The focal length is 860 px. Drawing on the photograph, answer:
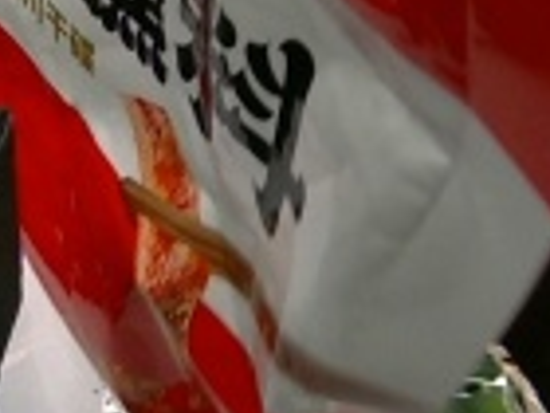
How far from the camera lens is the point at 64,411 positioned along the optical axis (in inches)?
9.03

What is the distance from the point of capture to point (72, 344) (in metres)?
0.241

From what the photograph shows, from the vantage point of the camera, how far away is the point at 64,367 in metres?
0.237

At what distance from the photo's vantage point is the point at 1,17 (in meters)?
0.136

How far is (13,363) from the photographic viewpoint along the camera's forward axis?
0.237 metres

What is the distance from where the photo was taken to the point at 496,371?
0.219 meters
